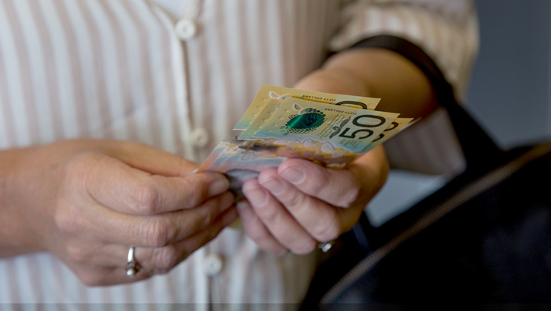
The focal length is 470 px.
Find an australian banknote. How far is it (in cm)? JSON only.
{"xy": [301, 132], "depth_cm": 32.5}
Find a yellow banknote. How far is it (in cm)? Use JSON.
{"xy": [303, 95], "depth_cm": 29.3}
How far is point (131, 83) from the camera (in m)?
0.42
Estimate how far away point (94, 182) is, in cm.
34.0
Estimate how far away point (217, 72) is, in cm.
44.3
